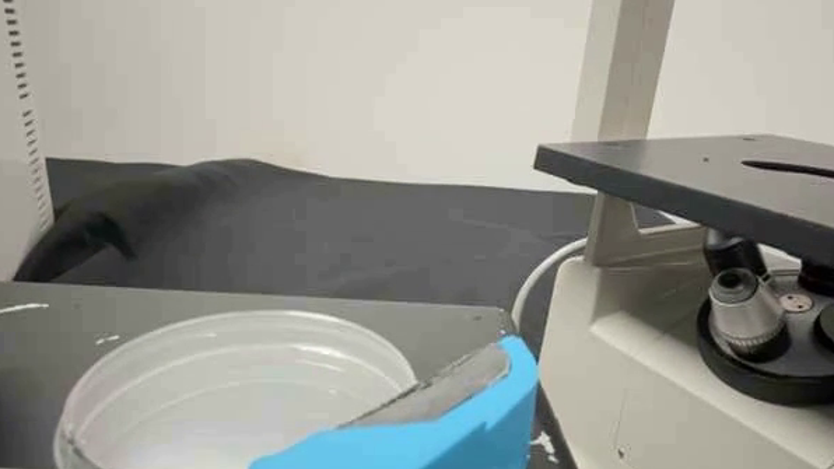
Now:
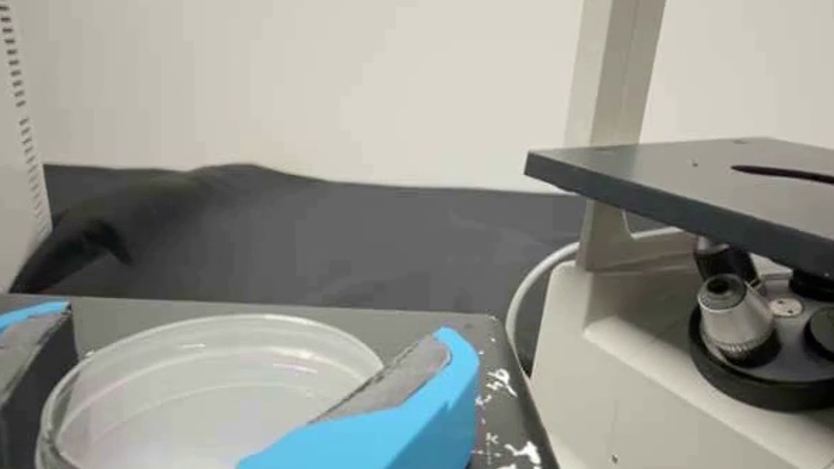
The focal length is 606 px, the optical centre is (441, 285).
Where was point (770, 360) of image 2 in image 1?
[780, 355]
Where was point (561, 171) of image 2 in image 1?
[572, 164]
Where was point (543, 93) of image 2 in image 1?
[548, 89]
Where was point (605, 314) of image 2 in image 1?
[612, 309]
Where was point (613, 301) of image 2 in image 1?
[621, 297]
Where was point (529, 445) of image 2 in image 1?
[543, 435]
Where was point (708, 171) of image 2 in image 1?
[719, 166]
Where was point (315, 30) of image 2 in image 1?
[320, 24]
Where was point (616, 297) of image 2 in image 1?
[624, 292]
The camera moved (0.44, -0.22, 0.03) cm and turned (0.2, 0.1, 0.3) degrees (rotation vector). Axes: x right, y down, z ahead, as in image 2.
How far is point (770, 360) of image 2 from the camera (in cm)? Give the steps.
Match in image 1: (780, 355)
Lens distortion: small
With the camera's turn undone = (780, 355) rotated by (-0.2, -0.1, -0.3) degrees = (779, 355)
Disparity in x = 779 - 770 = 9 px, too small to triangulate
Depth ~ 28.4 cm
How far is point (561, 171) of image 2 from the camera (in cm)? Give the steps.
Match in image 1: (572, 164)
Lens distortion: small
With the camera's turn undone = (572, 164) rotated by (-0.2, -0.1, -0.3) degrees = (570, 166)
Disparity in x = 570 - 561 = 9 px, too small to triangulate
Depth ~ 31.2 cm
